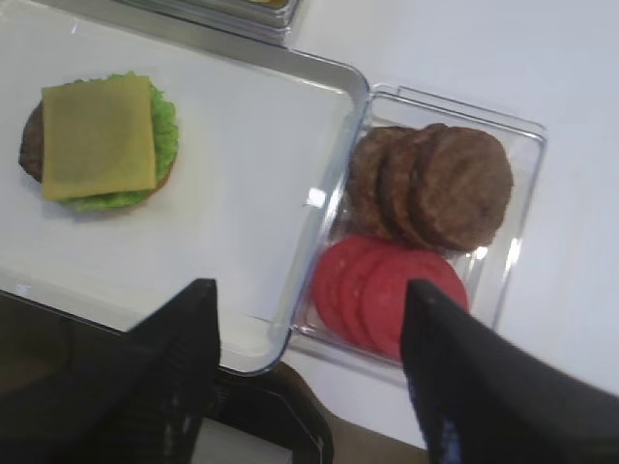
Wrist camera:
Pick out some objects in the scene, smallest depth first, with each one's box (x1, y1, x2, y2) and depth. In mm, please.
- brown burger patty: [378, 124, 447, 248]; 330 mm
- brown burger patty: [347, 127, 412, 239]; 333 mm
- red tomato slice: [361, 250, 468, 360]; 337 mm
- brown burger patty: [409, 128, 514, 251]; 343 mm
- yellow cheese slice: [43, 76, 157, 200]; 357 mm
- brown burger patty: [18, 102, 173, 196]; 360 mm
- clear plastic container: [294, 85, 546, 363]; 373 mm
- green lettuce leaf: [63, 83, 179, 212]; 380 mm
- white tray: [0, 0, 368, 372]; 401 mm

